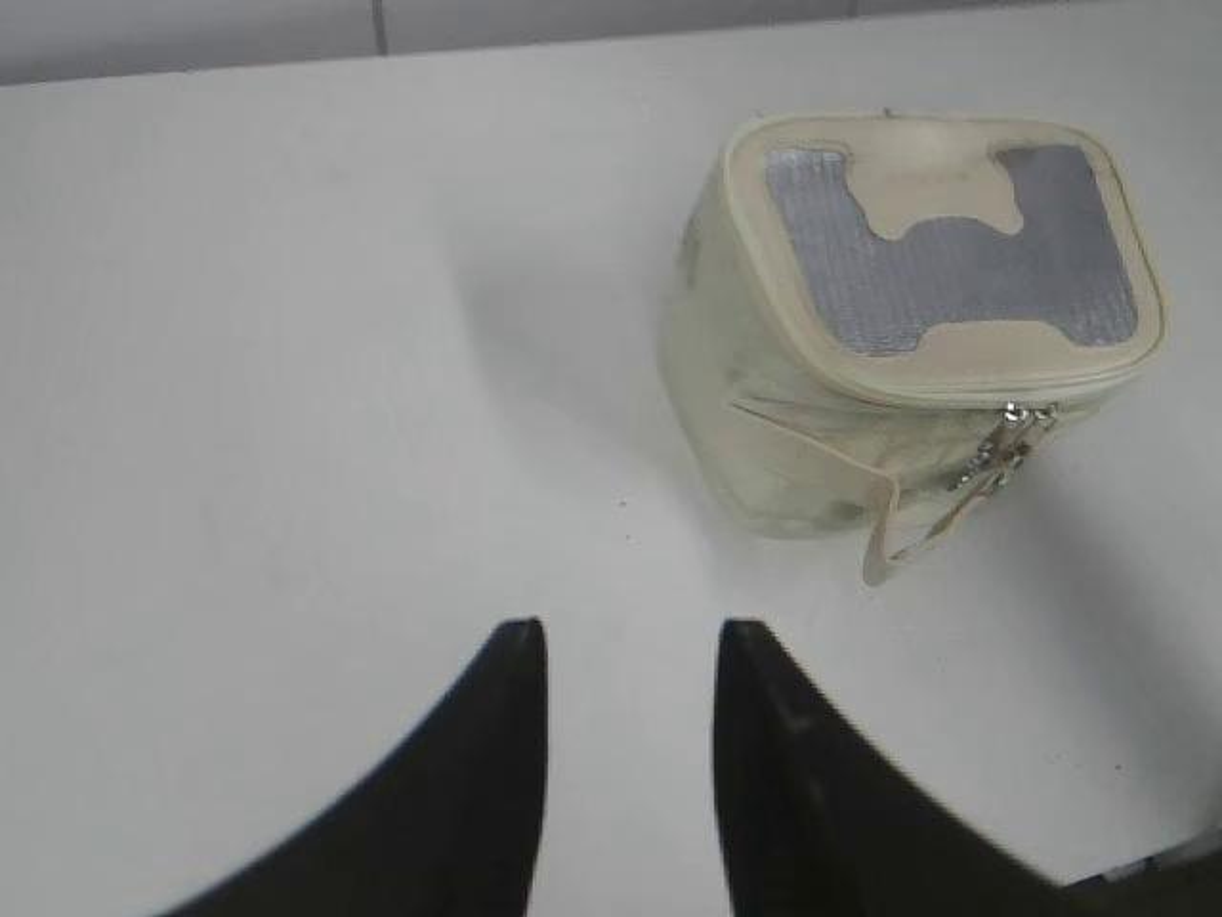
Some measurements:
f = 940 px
> Could you tell me the width of the bag near (764, 423)? I need it in cm. Roughly is fine. Number only.
23
> Say the depth of the bag near (764, 423). I need it in cm. Roughly is fine. Number only.
40
